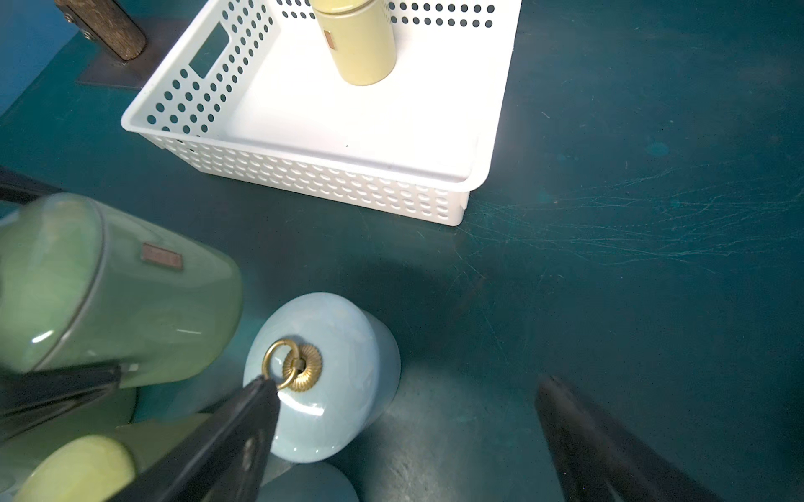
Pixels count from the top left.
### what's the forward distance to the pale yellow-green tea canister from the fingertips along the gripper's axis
about 28.3 centimeters

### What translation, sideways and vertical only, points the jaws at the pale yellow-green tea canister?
5.1 centimeters to the left, 14.5 centimeters up

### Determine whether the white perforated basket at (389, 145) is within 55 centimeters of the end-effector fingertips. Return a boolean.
true

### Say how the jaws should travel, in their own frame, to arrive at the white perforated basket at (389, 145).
1.6 centimeters to the left, 3.6 centimeters up, 26.8 centimeters forward

